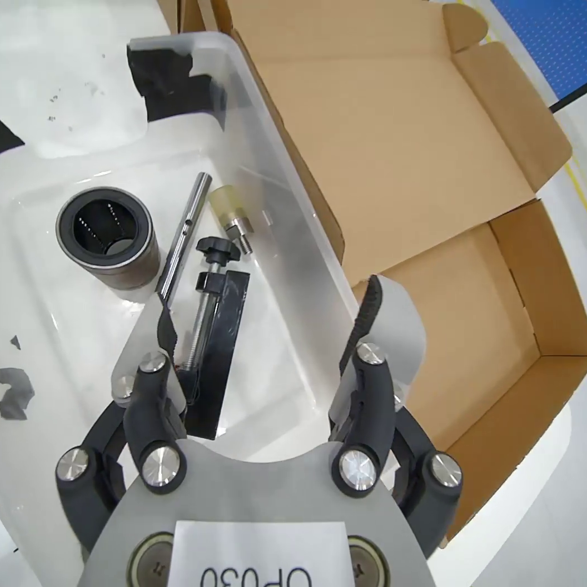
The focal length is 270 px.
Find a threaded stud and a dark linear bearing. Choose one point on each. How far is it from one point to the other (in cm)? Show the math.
Threaded stud: at (232, 215), depth ≈ 22.8 cm
Dark linear bearing: at (105, 244), depth ≈ 20.6 cm
Gap across the image ≈ 9.8 cm
Depth gap = 22.8 - 20.6 = 2.2 cm
Straight-line distance = sqrt(gap across the image^2 + depth gap^2) = sqrt(9.8^2 + 2.2^2) = 10.0 cm
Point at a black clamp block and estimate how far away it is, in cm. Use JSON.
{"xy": [219, 344], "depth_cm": 21.1}
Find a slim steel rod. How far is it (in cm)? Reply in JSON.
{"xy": [184, 233], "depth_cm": 22.4}
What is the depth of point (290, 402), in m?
0.238
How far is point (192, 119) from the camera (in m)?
0.252
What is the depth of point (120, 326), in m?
0.210
